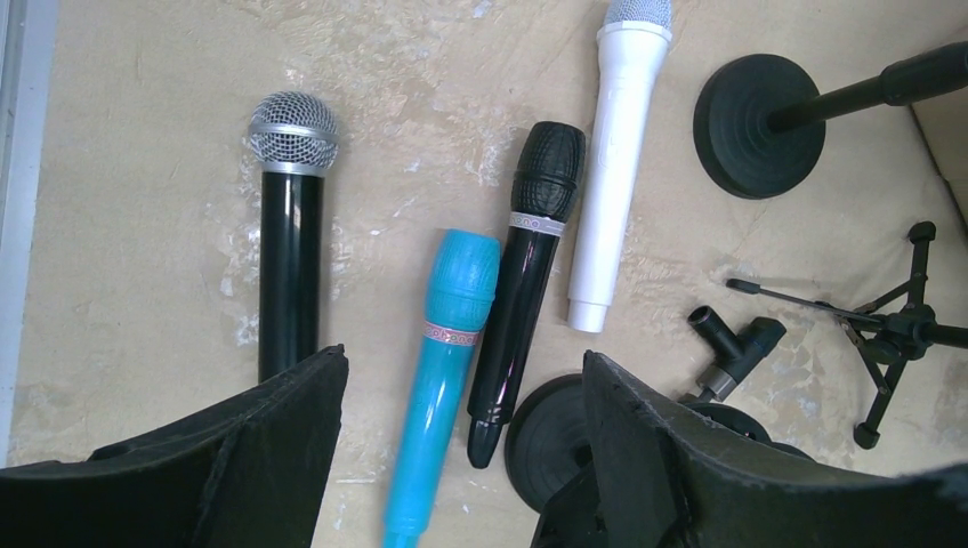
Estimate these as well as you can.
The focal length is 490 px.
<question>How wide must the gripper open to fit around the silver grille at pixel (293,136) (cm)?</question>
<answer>4.7</answer>
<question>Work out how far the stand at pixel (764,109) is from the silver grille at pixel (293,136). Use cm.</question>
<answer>33.4</answer>
